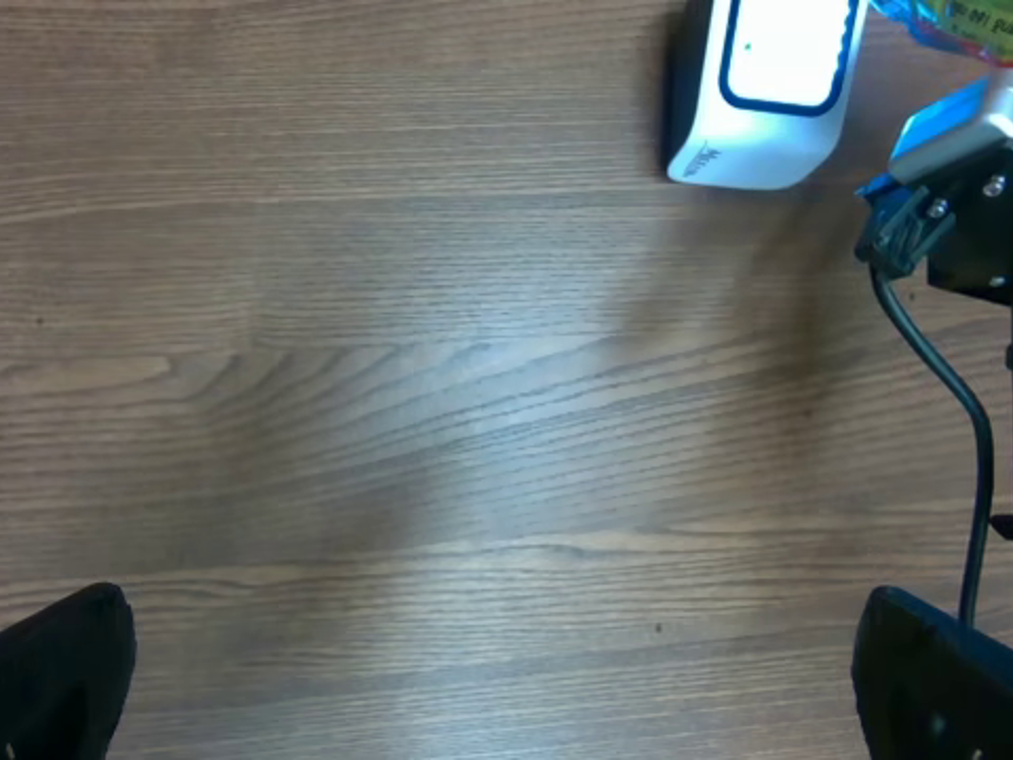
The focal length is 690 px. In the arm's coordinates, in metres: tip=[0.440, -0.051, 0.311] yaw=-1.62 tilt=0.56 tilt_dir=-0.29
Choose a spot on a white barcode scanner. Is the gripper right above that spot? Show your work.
White barcode scanner: at (760, 51)
Going straight down, the gripper lands at: (403, 481)
Offset right in the image ≈ 0.189 m
Offset up in the image ≈ 0.240 m
Image right, in the arm's axes = (cos(yaw), sin(yaw)) = (cos(-1.62), sin(-1.62)) = (-0.049, -0.999)
Image up, in the arm's axes = (-sin(yaw), cos(yaw)) = (0.999, -0.049)
Move = offset right × image right + offset up × image up = 0.189 × (-0.049, -0.999) + 0.240 × (0.999, -0.049) = (0.230, -0.201) m
Goal = tip + move = (0.440, -0.051) + (0.230, -0.201) = (0.670, -0.252) m
Distance to move = √(0.230² + (-0.201)²) = 0.305 m
Lined up (within 0.02 m)? 0.305 ≥ 0.02, so no
